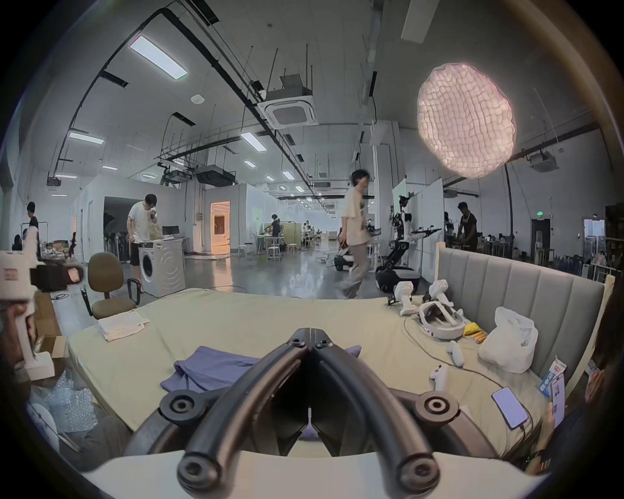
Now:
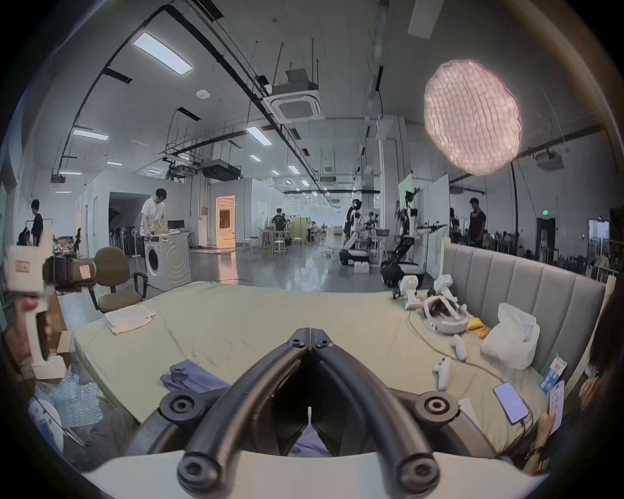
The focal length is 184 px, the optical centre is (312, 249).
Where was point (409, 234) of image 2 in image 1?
[403, 239]
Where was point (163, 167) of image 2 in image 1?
[158, 172]
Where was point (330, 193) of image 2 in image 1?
[324, 199]
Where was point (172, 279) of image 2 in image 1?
[166, 285]
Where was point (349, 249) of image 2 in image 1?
[344, 254]
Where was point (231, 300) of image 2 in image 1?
[225, 307]
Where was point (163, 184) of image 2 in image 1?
[157, 189]
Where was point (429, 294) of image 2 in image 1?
[424, 300]
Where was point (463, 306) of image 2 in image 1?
[459, 311]
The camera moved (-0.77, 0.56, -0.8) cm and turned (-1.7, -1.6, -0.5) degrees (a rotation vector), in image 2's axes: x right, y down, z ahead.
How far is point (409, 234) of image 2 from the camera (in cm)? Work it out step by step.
Match in image 1: (403, 239)
Lens distortion: too large to triangulate
Depth by eye ≈ 255.9 cm
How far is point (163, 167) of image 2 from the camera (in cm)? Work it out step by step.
Match in image 1: (158, 172)
Lens distortion: too large to triangulate
Depth by eye ≈ 553.9 cm
